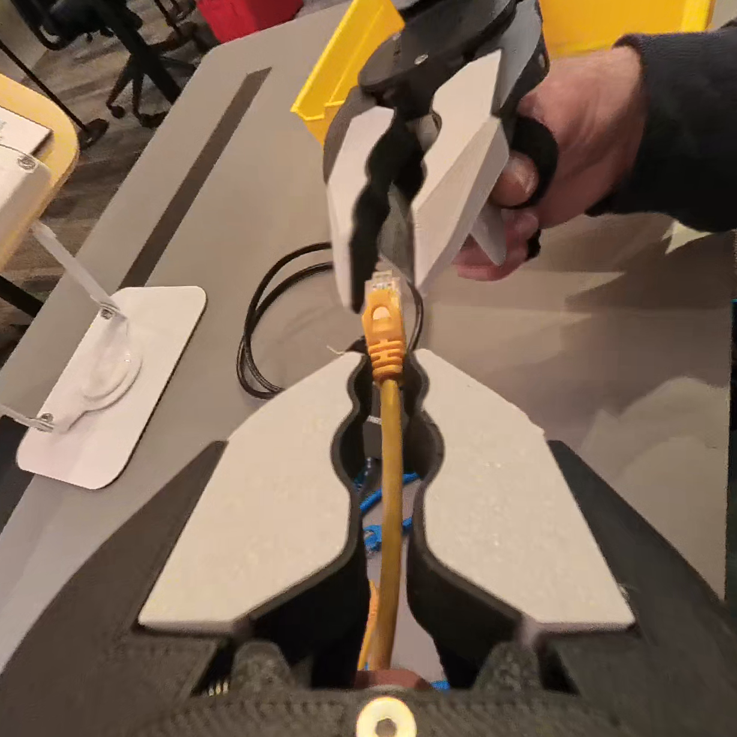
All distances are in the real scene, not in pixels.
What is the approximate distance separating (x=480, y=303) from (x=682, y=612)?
325mm

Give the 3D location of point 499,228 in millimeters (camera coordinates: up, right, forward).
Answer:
(56, 54, 197)

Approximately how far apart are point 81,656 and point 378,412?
28.4 cm

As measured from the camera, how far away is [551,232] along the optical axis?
0.377 m

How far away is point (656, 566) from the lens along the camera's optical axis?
0.066m

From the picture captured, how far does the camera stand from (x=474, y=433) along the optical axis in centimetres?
9.4

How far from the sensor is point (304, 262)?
48.6 cm

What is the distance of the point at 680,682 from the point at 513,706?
22 mm

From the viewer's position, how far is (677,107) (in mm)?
233

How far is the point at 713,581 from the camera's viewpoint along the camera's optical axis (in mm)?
225

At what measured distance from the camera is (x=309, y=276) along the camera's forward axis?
0.471 m

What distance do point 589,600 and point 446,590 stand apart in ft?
0.063

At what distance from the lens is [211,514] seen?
0.078 m

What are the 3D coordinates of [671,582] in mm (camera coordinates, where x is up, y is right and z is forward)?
(-30, 43, 64)

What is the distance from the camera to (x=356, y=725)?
0.048 metres

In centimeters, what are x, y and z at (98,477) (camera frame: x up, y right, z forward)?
(-10.1, -24.4, 44.7)

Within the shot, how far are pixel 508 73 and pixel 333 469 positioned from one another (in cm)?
15.6
